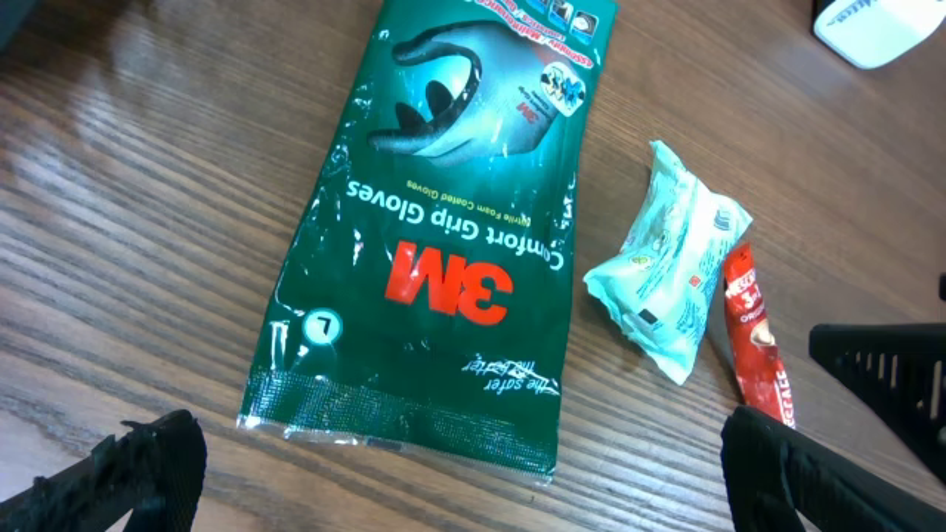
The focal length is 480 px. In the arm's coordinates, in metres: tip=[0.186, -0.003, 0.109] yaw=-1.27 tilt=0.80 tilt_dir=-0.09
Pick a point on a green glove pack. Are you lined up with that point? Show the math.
Green glove pack: at (408, 362)
Going straight down, the gripper lands at: (366, 414)
Error right in the picture ~ 0.016 m
Error up in the picture ~ 0.022 m
Picture right, in the arm's axes = (cos(yaw), sin(yaw)) = (cos(-1.27), sin(-1.27)) = (0.296, -0.955)
Picture up, in the arm's axes = (-sin(yaw), cos(yaw)) = (0.955, 0.296)
Move = error right * picture right + error up * picture up = 0.016 * (0.296, -0.955) + 0.022 * (0.955, 0.296) = (0.026, -0.009) m
Goal = tip + move = (0.186, -0.003) + (0.026, -0.009) = (0.212, -0.012) m
Length of the move = sqrt(0.026**2 + (-0.009)**2) = 0.028 m
Lined up (within 0.02 m)? 0.028 >= 0.02, so no
